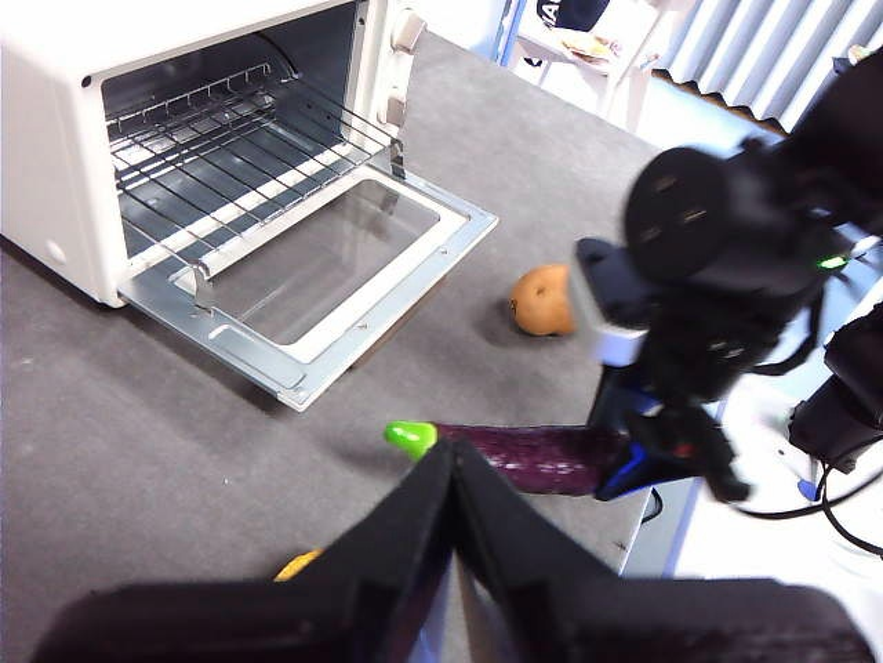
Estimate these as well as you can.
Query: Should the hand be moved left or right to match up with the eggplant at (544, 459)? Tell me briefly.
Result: The eggplant at (544, 459) is positioned to the gripper's right.
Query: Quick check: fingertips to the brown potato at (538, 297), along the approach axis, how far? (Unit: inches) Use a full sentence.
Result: The forward offset of the brown potato at (538, 297) from the gripper's fingertips along the gripper's axis is 16.0 inches.
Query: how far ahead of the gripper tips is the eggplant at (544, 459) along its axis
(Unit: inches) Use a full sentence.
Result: Ignoring sideways offset, the eggplant at (544, 459) is ahead of the fingertips along the tool axis by 9.3 inches.
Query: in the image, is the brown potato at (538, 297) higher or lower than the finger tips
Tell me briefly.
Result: In the image, the brown potato at (538, 297) appears higher than the finger tips.
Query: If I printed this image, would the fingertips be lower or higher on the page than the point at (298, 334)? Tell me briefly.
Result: In the image, the fingertips appear lower than the point at (298, 334).
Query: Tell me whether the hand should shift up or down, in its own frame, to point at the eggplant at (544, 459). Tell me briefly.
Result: Go down.
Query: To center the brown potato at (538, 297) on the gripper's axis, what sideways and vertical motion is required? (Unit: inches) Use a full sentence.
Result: The gripper should go 2.9 inches to the right and 3.5 inches down.
